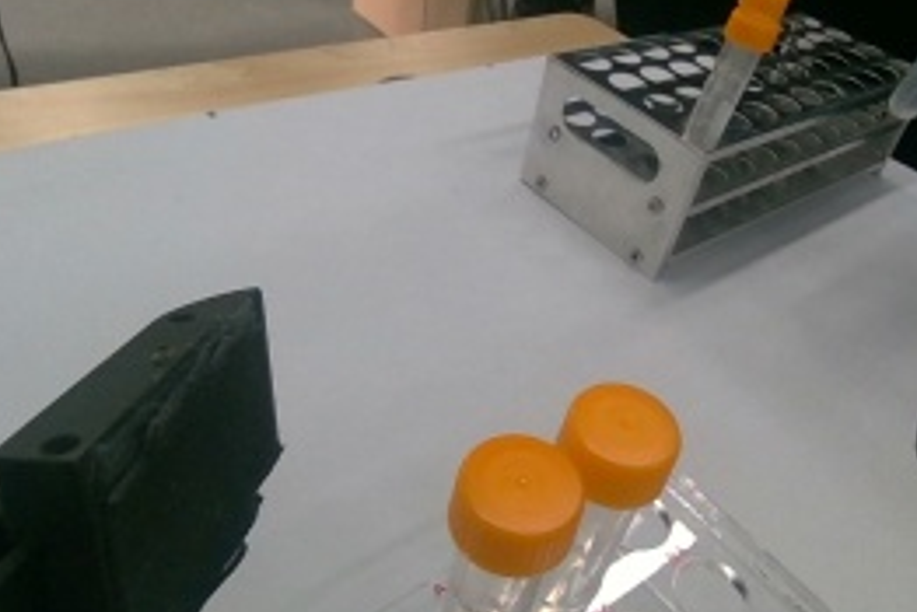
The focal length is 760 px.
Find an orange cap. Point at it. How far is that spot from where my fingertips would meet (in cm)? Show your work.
Where the fingertips would meet: at (584, 327), depth ≈ 11.2 cm
Orange cap: at (516, 508), depth ≈ 11.6 cm
Ahead = object depth - fingertip depth = 11.6 - 11.2 = 0.4 cm
Right of the fingertips ≈ -1.0 cm
Down from the fingertips ≈ 2.8 cm
Straight-line distance = √(ahead² + right² + down²) = √(0.4² + (-1.0)² + 2.8²) = 3.0 cm
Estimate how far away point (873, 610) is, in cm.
25.6
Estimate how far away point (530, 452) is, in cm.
12.5
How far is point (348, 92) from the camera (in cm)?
46.7
